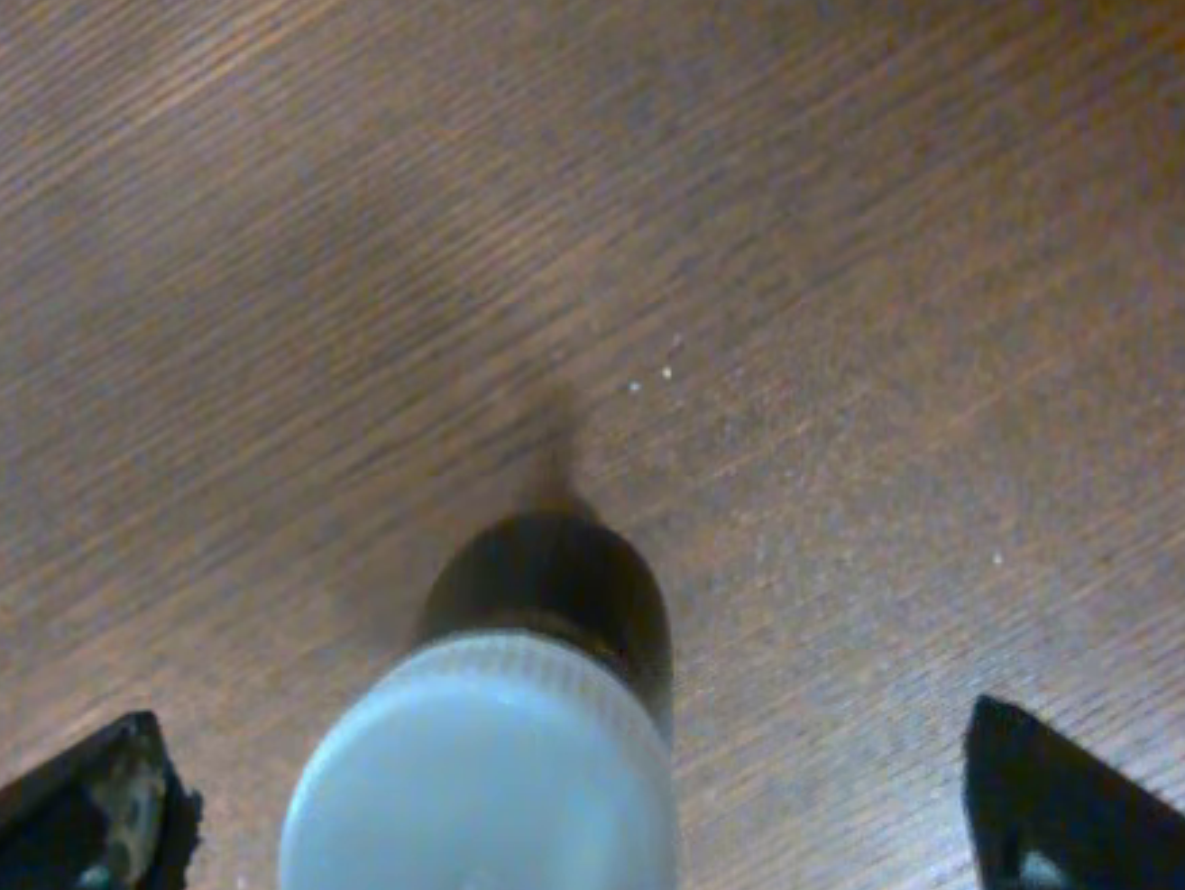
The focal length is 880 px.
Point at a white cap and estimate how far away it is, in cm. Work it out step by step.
Location: (482, 793)
Edge pixels: (301, 780), (669, 780)
Apparent span = 669 - 301 = 368 px
True span ≈ 2.7 cm
Distance from the camera = focal length * true span / apparent span = 880 * 2.7 / 368 = 6.5 cm
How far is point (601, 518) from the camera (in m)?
0.171
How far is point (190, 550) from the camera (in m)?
0.179
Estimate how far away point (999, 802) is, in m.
0.087
